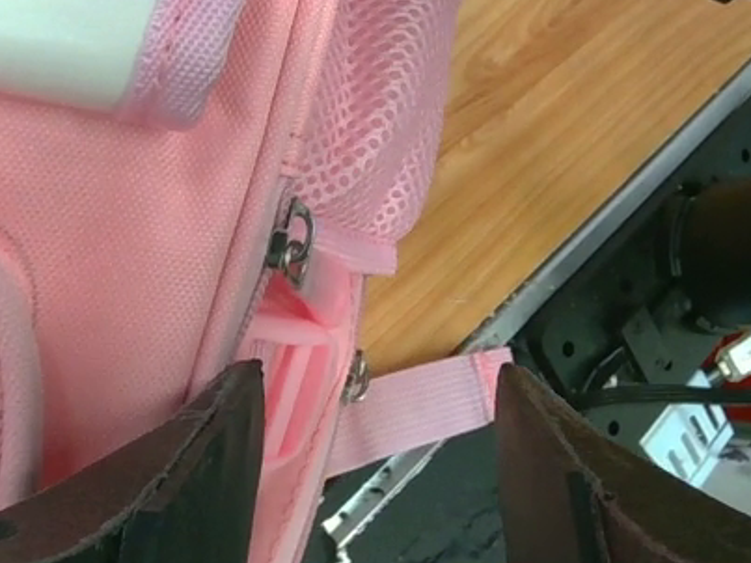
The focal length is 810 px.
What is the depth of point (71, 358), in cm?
13.2
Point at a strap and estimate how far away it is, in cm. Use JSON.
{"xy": [425, 403], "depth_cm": 28.0}
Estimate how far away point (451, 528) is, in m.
0.29
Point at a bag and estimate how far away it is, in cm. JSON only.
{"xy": [15, 77], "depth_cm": 11.1}
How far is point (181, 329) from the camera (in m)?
0.13
